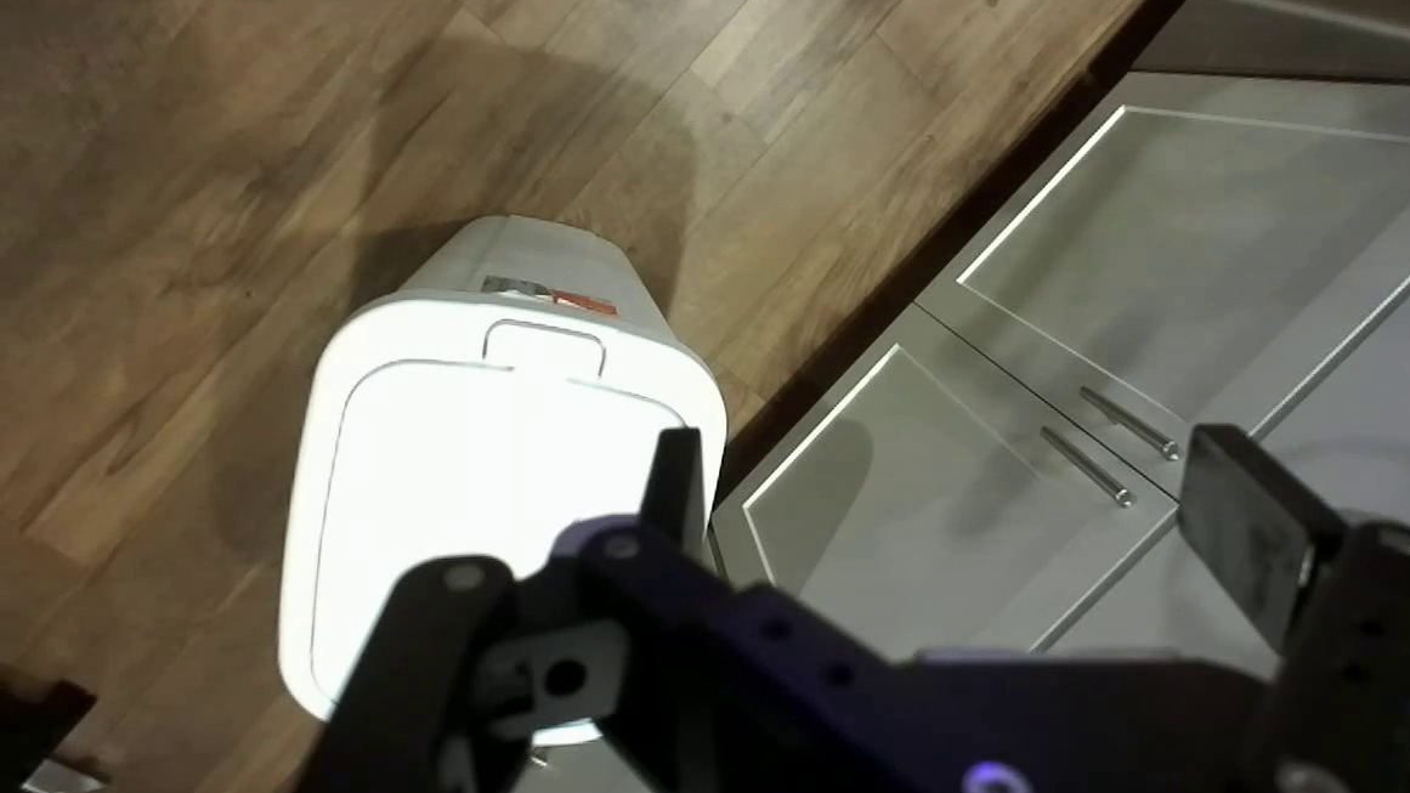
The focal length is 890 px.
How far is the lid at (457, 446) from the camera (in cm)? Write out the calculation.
True size ≈ 31.7 cm
Edge pixels: (286, 548), (646, 335)
Size in pixels = √((646 - 286)² + (548 - 335)²) = 418 px
Depth = focal length · true size / size in pixels = 890 · 31.7 / 418 = 67.5 cm
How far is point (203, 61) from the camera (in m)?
1.050
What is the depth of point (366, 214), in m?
1.147
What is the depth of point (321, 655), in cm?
70.5
